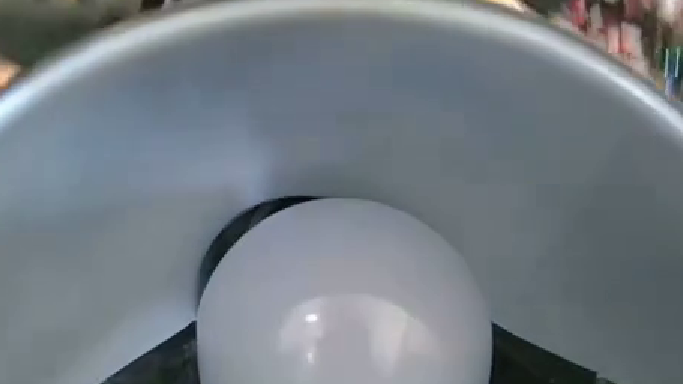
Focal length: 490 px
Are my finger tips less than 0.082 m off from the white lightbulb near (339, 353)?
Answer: yes
